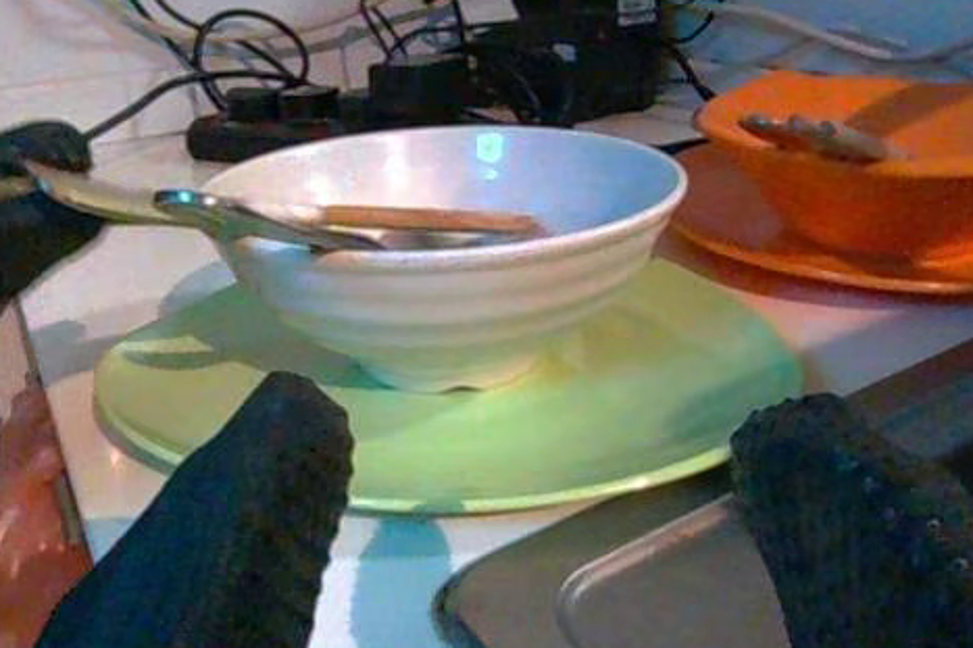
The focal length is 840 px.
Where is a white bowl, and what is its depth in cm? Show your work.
Location: (436, 319)
Opposite edges: (226, 259), (646, 259)
Span in pixels = 646 - 226 = 420 px
Physical span ≈ 12.2 cm
Distance = focal length * physical span / span in pixels = 840 * 12.2 / 420 = 24.4 cm
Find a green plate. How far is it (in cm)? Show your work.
Location: (634, 403)
Opposite edges: (101, 416), (798, 372)
Span in pixels = sqrt((798 - 101)^2 + (416 - 372)^2) = 698 px
Physical span ≈ 22.3 cm
Distance = focal length * physical span / span in pixels = 840 * 22.3 / 698 = 26.8 cm
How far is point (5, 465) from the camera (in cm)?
45.2
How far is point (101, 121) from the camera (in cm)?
69.3
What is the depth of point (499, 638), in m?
0.189
